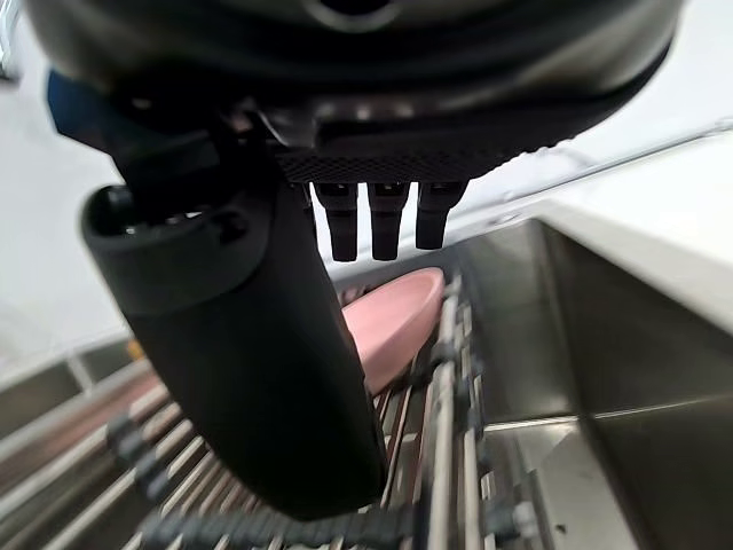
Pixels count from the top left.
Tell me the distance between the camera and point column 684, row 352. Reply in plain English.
I'd estimate 0.139 m.
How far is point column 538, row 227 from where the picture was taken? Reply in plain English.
The camera is 0.270 m from point column 538, row 227.
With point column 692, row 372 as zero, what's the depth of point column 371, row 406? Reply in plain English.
Depth difference is -0.055 m.
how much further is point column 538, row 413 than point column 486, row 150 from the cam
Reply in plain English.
Roughly 0.276 m.
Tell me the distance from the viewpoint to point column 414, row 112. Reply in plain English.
It's 0.050 m away.
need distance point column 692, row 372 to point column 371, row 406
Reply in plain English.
Straight line: 0.143 m.
